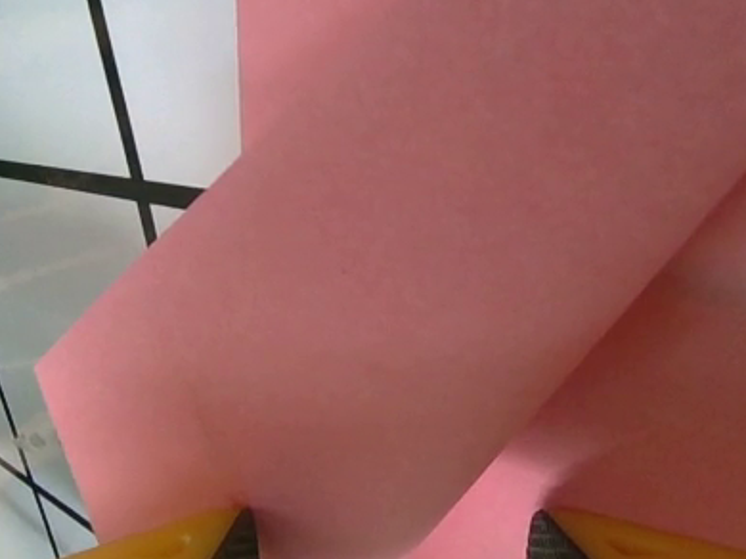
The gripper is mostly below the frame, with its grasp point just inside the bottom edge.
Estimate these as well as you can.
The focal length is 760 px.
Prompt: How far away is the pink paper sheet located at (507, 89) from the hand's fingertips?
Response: around 5.8 cm

